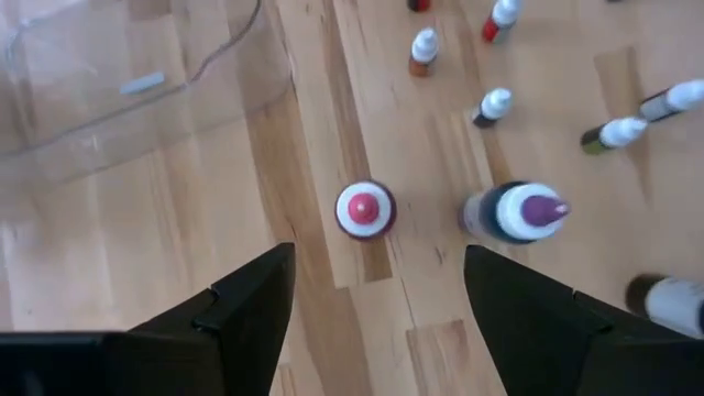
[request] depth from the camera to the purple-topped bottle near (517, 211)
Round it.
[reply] 17 cm
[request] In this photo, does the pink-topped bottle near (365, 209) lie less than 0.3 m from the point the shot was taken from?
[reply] yes
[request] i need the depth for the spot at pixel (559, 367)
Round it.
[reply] 7 cm
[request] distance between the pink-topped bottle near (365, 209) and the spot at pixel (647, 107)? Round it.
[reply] 23 cm
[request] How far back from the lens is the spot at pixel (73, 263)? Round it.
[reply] 29 cm
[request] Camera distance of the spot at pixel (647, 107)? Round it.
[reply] 25 cm
